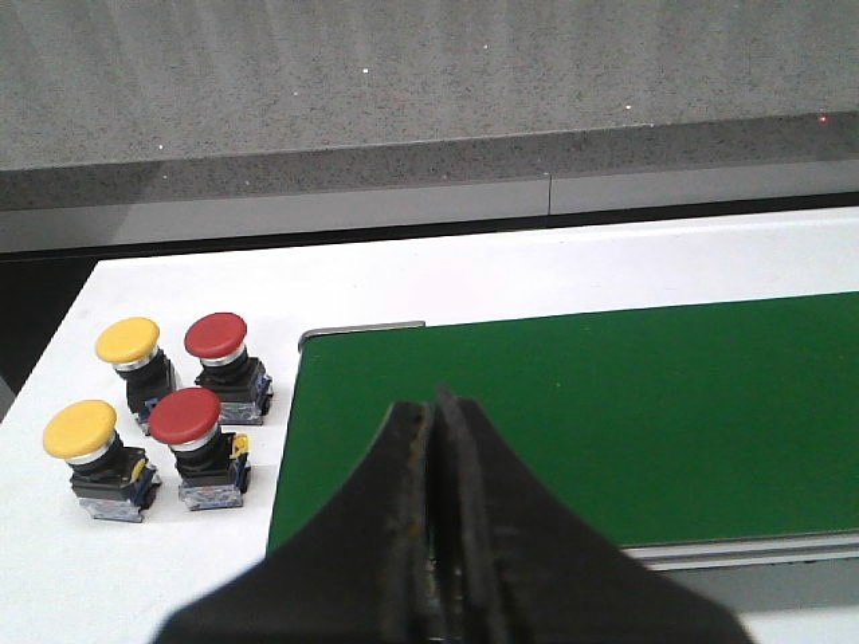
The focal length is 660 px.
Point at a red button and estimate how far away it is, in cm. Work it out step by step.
Position in the image: (216, 334)
Opposite edges: (185, 336), (244, 336)
Apparent size = 244 - 185 = 59 px
Physical size ≈ 3.7 cm
Depth = focal length * physical size / apparent size = 660 * 3.7 / 59 = 41.4 cm
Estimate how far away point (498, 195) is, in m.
0.573
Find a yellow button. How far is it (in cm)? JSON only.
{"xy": [78, 430], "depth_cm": 35.6}
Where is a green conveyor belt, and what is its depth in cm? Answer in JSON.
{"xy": [678, 423], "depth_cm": 33.6}
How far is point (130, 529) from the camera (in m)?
0.392
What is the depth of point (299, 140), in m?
0.549
